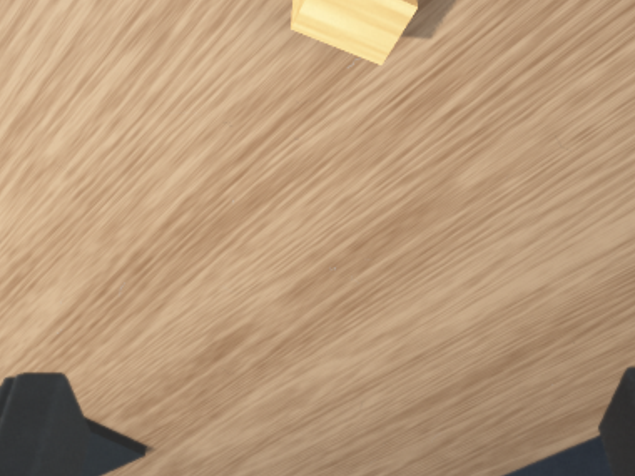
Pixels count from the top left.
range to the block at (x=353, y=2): 0.225m
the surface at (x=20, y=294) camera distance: 0.370m
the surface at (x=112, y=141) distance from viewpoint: 0.293m
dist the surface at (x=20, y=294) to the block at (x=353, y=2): 0.237m
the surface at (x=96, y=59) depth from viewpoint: 0.264m
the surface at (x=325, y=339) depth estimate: 0.395m
